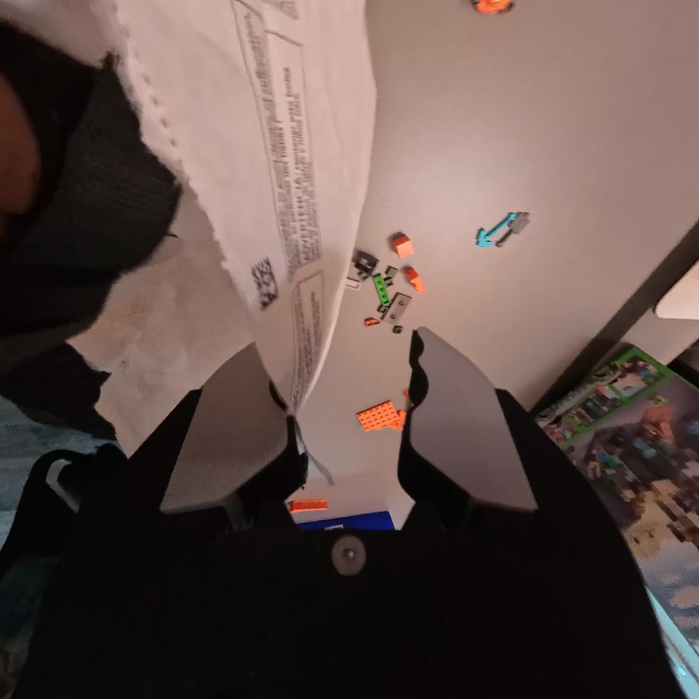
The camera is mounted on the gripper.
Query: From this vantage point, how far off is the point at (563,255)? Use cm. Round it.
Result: 28 cm.
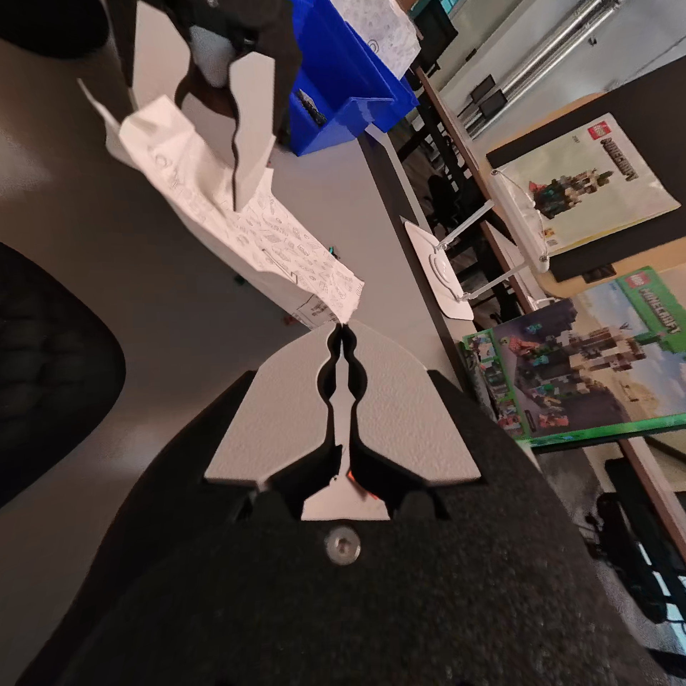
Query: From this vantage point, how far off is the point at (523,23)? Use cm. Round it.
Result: 372 cm.
